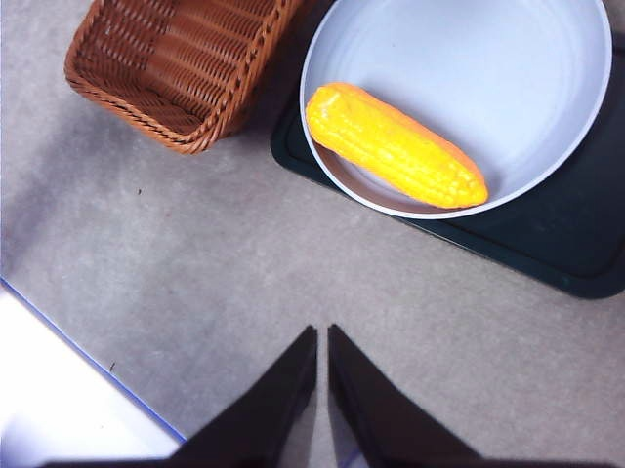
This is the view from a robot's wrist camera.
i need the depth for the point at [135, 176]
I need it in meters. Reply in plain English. 0.417 m.
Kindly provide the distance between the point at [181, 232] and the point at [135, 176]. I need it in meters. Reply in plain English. roughly 0.081 m
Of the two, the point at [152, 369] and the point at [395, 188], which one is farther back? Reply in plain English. I think the point at [152, 369].
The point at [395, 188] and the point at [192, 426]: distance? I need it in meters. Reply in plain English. That's roughly 0.241 m.
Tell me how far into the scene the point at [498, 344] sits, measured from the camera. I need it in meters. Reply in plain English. 0.277 m or so.
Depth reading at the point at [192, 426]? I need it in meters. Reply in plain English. Estimated at 0.346 m.
